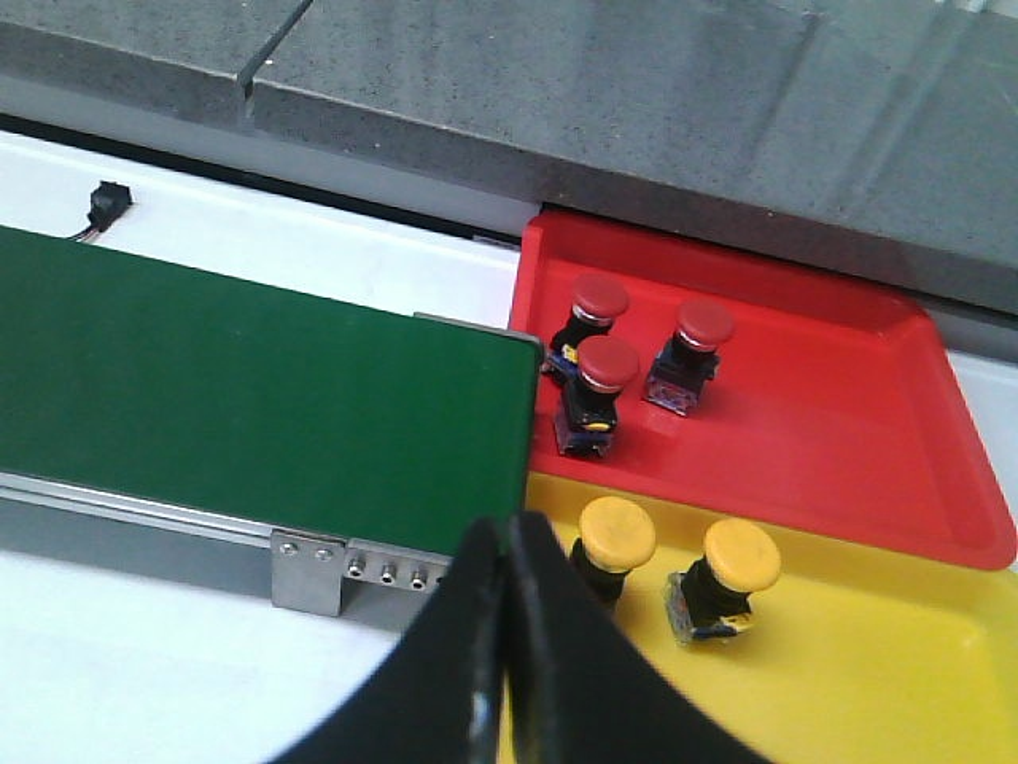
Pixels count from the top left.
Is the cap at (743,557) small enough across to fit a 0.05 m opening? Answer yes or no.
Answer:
Yes
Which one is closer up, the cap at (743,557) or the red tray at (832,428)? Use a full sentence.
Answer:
Comparing the cap at (743,557) and the red tray at (832,428), the smaller distance from the camera belongs to the cap.
